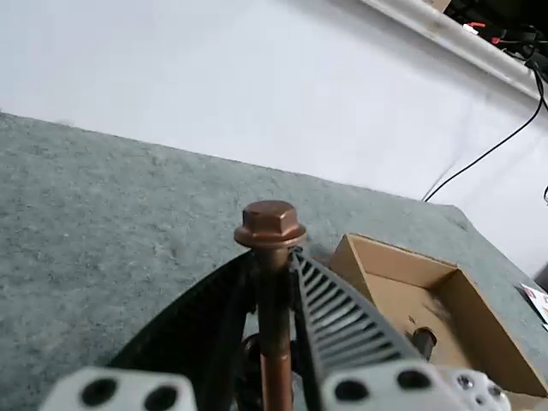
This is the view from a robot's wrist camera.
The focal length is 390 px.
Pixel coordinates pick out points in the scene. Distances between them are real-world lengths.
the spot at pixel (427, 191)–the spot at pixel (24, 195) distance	647mm
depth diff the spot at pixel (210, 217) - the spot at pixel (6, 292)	169mm
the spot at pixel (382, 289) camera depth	420mm
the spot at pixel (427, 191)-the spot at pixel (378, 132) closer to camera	the spot at pixel (378, 132)
